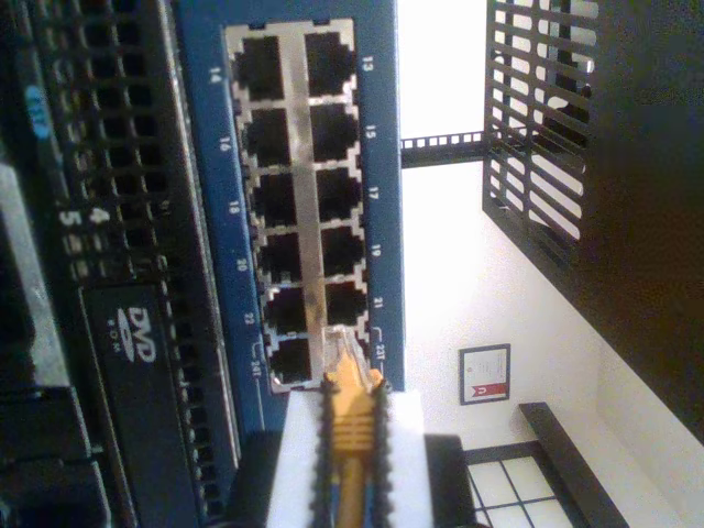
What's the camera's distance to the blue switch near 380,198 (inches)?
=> I'd say 6 in.
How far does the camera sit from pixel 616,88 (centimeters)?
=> Looks like 35 cm.
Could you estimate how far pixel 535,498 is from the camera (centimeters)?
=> About 372 cm.
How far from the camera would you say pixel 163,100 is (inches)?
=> Approximately 5 in.
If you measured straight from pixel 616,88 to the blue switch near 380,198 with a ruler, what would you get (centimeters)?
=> They're about 25 cm apart.
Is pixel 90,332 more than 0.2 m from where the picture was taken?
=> No
